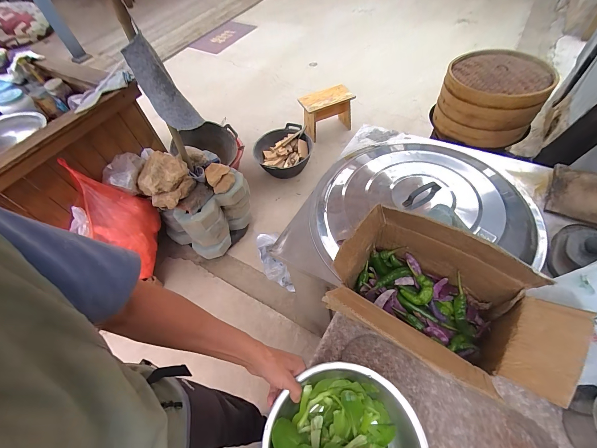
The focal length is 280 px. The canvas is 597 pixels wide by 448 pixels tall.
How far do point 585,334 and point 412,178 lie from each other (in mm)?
502

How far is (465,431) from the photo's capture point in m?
0.53

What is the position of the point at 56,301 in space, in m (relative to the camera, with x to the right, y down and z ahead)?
(-0.191, 0.061, 0.218)

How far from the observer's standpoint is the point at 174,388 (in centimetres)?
49.4

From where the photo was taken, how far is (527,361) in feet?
1.23

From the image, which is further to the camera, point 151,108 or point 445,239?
point 151,108

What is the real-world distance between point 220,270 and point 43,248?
1.34 m

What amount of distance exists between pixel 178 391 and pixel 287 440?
20.9 centimetres

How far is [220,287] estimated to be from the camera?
1479 millimetres

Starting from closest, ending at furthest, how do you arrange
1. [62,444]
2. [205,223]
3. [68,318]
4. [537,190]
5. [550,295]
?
1. [62,444]
2. [68,318]
3. [550,295]
4. [537,190]
5. [205,223]

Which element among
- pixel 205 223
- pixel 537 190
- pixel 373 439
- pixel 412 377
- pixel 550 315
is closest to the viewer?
pixel 550 315

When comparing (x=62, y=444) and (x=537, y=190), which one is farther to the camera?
(x=537, y=190)

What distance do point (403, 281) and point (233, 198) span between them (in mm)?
1000

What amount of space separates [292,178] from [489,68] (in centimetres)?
112.3

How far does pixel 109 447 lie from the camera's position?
0.25m

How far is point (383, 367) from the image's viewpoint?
1.928ft

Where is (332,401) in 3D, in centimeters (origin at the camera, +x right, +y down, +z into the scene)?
(6.2, 32.9, 51.2)

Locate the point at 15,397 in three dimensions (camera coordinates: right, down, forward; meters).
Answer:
(-0.184, 0.113, 0.179)

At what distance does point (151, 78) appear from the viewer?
1.02 metres

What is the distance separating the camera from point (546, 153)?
3.134 feet

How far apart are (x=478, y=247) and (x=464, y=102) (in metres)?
0.79

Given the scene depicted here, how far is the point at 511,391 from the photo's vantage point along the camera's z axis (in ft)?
1.72
